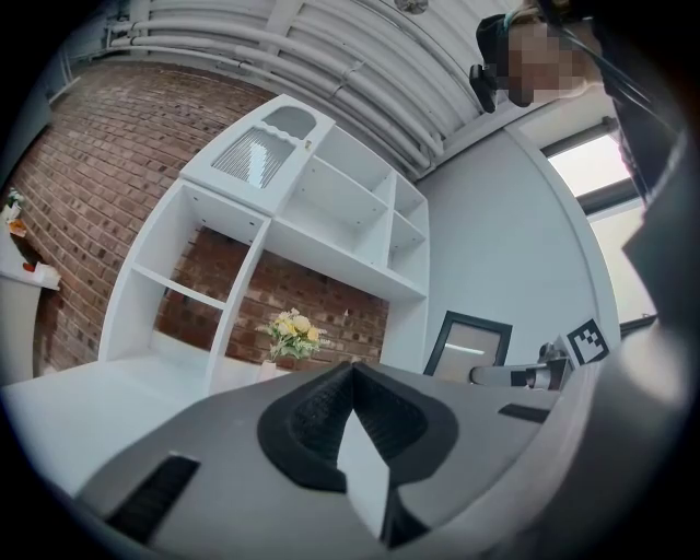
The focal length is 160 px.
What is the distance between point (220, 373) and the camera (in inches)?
15.74

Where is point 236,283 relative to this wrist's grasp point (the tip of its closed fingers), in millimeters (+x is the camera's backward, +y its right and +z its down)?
(-217, -255, -42)

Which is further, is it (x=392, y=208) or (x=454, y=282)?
(x=454, y=282)

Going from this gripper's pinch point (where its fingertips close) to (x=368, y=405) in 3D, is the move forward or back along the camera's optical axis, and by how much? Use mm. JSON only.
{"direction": "back", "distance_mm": 26}

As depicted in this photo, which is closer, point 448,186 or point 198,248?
point 198,248

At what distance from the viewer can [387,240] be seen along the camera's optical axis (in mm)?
625

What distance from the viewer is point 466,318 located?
22.5 cm

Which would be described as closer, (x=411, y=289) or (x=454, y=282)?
(x=411, y=289)

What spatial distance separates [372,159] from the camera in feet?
2.439

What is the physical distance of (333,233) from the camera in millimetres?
768

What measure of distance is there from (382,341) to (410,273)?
0.419m

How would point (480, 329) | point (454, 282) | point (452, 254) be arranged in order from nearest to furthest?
point (480, 329) < point (454, 282) < point (452, 254)

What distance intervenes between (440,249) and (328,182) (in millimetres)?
886

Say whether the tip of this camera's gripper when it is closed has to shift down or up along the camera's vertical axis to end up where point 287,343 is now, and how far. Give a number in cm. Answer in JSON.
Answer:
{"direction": "down", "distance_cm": 14.3}

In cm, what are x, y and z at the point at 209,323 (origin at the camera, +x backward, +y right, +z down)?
(-48.9, -50.6, 16.3)

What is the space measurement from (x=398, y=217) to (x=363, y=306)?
48.8 centimetres

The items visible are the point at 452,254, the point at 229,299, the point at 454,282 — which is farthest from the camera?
the point at 452,254

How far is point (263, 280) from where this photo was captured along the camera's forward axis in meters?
0.630

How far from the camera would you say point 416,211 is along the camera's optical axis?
3.080ft

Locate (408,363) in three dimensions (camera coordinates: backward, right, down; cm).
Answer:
(-63.6, 25.8, 36.3)

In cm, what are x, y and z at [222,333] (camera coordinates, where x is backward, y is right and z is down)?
(-29.1, -26.5, 11.5)

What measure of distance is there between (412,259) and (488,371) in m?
0.721

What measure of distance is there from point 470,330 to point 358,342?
0.669 m

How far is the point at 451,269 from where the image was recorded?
37.46 inches

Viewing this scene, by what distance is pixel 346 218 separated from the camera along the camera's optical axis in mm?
791

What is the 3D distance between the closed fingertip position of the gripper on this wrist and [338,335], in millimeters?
697

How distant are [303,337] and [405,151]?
5.094 ft
